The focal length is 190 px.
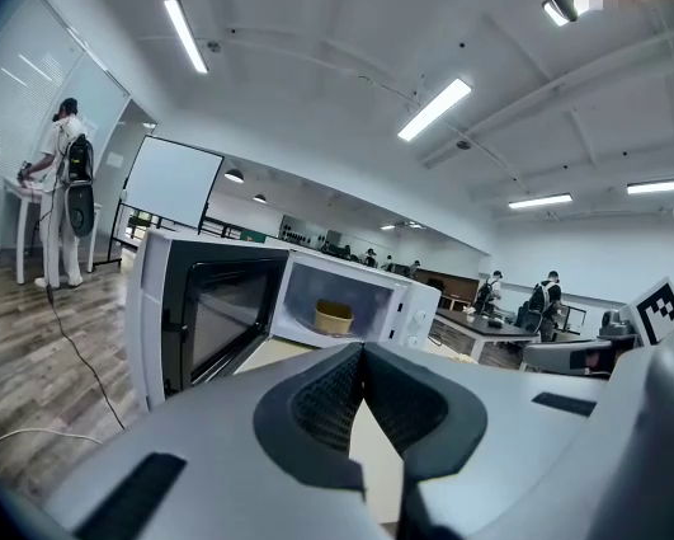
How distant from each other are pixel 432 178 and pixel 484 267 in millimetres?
2928

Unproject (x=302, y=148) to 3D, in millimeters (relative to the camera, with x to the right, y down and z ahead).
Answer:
(-606, -1993, 2796)

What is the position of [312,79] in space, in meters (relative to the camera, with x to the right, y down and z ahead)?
(-0.453, -2.867, 2.121)

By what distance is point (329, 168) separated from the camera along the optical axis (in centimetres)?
296.1

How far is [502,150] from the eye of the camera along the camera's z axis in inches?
84.11

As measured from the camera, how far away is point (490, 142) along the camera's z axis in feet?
6.918

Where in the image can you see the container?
[333,314]

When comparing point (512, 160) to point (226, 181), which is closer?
point (512, 160)

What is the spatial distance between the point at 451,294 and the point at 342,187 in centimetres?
367.3

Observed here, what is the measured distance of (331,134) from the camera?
9.226ft

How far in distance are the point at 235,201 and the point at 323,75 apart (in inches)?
124.03

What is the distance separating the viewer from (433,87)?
1.672 m

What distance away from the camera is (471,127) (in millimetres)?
1996

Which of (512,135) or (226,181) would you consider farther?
(226,181)

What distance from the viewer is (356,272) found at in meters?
0.484

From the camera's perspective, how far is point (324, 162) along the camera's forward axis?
2.920 metres

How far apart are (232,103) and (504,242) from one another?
6.811 metres

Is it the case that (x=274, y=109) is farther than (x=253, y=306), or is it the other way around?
(x=274, y=109)
